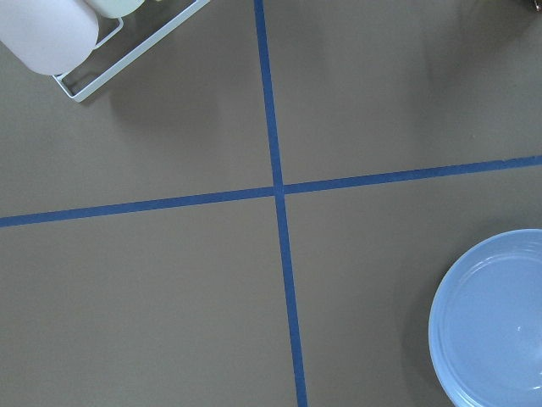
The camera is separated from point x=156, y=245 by 16.0 inches.
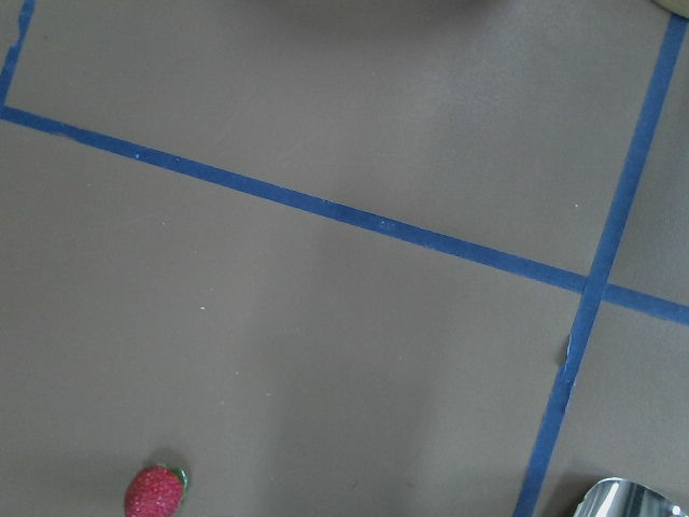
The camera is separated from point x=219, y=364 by 12.0 inches.
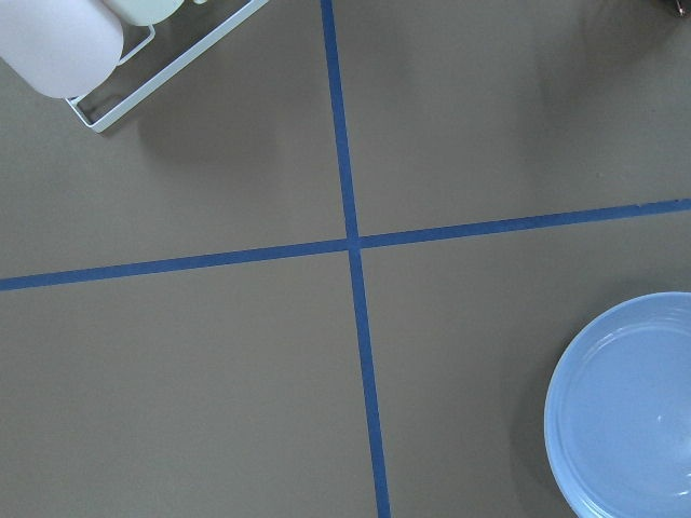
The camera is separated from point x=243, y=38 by 13.5 inches.
